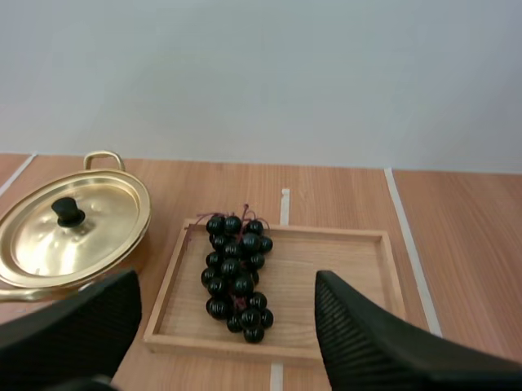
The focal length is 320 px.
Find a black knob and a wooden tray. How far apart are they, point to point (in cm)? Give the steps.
Black knob: pixel (64, 207), depth: about 33.2 cm
Wooden tray: pixel (180, 327), depth: about 33.1 cm
Offset across the image: about 17.8 cm
Depth offset = 33.2 - 33.1 = 0.1 cm
Total distance = sqrt(offset across the image^2 + depth offset^2) = sqrt(17.8^2 + 0.1^2) = 17.8 cm
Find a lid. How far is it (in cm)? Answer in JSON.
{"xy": [73, 228], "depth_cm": 34.0}
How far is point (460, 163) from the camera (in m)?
0.496
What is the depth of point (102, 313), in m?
0.090
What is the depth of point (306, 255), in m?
0.391
